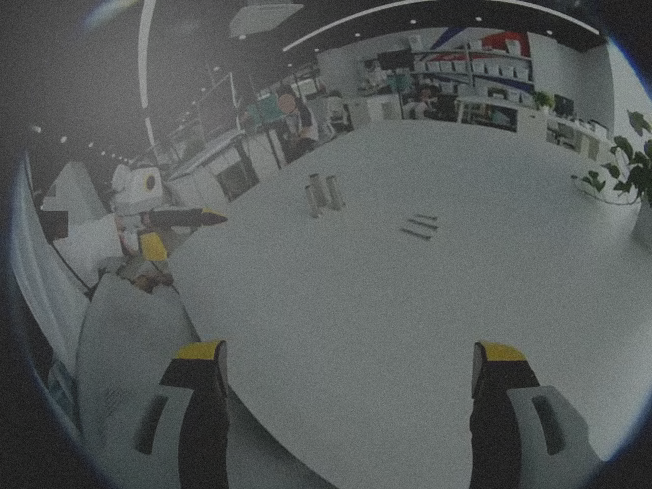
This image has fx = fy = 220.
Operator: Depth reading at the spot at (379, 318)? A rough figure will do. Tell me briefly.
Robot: 22cm or so.
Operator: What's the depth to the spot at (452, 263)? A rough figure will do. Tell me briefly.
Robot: It's roughly 25cm from the lens.
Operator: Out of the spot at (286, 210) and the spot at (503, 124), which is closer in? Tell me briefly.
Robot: The spot at (286, 210) sits closer.
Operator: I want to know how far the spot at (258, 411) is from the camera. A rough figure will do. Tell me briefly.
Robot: The depth is 16cm.
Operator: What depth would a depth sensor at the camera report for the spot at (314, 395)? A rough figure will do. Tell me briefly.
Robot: I'd say 17cm.
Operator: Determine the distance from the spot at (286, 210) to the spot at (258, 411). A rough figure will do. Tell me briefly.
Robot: Just about 39cm.
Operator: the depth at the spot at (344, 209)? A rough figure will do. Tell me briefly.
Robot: Depth: 40cm.
